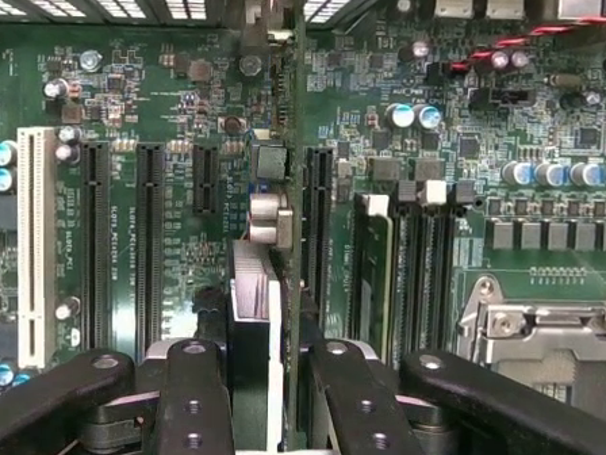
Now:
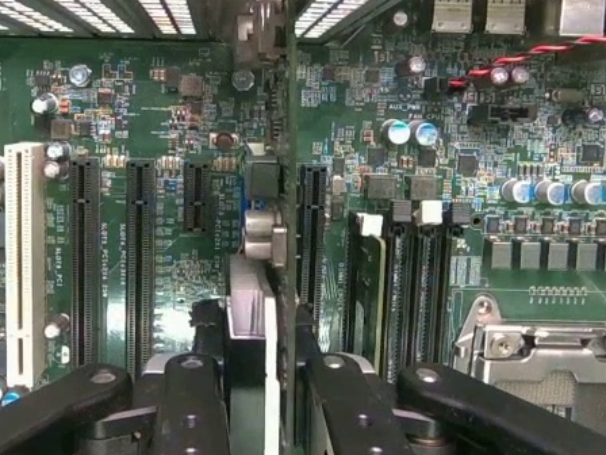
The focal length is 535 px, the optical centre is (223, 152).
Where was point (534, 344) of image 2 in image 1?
[536, 323]
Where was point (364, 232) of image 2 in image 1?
[370, 211]
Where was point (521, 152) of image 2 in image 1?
[521, 135]
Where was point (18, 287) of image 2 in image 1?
[30, 269]
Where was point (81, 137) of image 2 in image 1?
[92, 121]
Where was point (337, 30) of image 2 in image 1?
[344, 13]
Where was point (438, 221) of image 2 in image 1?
[443, 201]
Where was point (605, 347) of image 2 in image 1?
[604, 325]
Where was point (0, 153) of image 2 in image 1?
[12, 137]
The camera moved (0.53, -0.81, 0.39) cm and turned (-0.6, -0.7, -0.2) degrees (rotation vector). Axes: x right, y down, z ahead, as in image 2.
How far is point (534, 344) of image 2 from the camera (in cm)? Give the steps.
Same point in image 1: (536, 323)
Lens distortion: small
Without the rotation = (536, 323) rotated by (0.6, 0.7, 0.2) degrees = (543, 319)
Disparity in y = 319 − 344 = -25 px
Pixels from centre = 319 − 152 = 167 px
Depth = (focal length × move down − pixels from centre × move ahead) ÷ disparity = (535 × (-0.81) − 167 × 0.39) ÷ (-25) = (-433.35 − 65.13) ÷ (-25) = -498.48 ÷ (-25) = 19.9 cm
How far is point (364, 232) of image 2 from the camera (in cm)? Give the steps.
Same point in image 1: (370, 211)
Lens distortion: small
Without the rotation = (370, 211) rotated by (0.6, 0.7, 0.2) degrees = (377, 206)
Disparity in y = 206 − 232 = -26 px
Pixels from centre = 206 − 152 = 54 px
Depth = (focal length × move down − pixels from centre × move ahead) ÷ disparity = (535 × (-0.81) − 54 × 0.39) ÷ (-26) = (-433.35 − 21.06) ÷ (-26) = -454.41 ÷ (-26) = 17.5 cm
